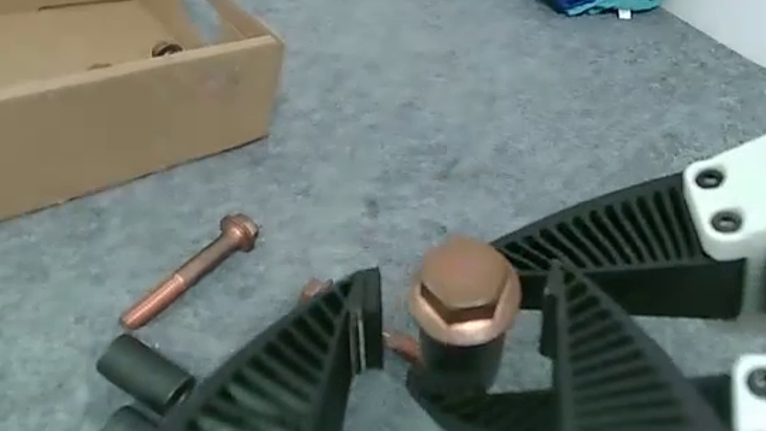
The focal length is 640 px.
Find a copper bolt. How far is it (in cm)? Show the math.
Position in the image: (240, 231)
Edges: (139, 327), (251, 220)
Size in pixels = √((251 - 139)² + (327 - 220)²) = 155 px
Real size ≈ 6.9 cm
Depth = focal length × real size / size in pixels = 640 × 6.9 / 155 = 28.5 cm
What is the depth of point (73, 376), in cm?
25.4
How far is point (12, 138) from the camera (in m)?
0.268
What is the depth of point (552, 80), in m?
0.529
